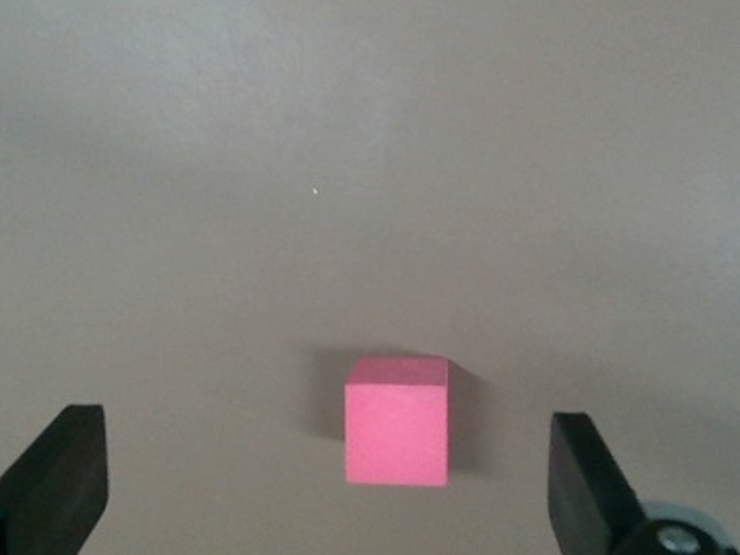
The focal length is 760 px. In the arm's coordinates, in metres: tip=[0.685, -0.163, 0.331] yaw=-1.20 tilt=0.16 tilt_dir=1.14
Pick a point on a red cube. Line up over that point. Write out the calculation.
Red cube: at (396, 423)
Spot straight below the gripper: (420, 276)
Gap right in the picture: about -0.012 m
Gap up in the picture: about -0.079 m
Picture right, in the arm's axes = (cos(yaw), sin(yaw)) = (cos(-1.20), sin(-1.20)) = (0.362, -0.932)
Picture up, in the arm's axes = (-sin(yaw), cos(yaw)) = (0.932, 0.362)
Move = gap right * picture right + gap up * picture up = -0.012 * (0.362, -0.932) + (-0.079) * (0.932, 0.362) = (-0.078, -0.017) m
Target = tip + move = (0.685, -0.163) + (-0.078, -0.017) = (0.607, -0.180) m
Length of the move = sqrt((-0.078)^2 + (-0.017)^2) = 0.080 m
Lined up to begin with (within 0.02 m)? 0.080 >= 0.02, so no
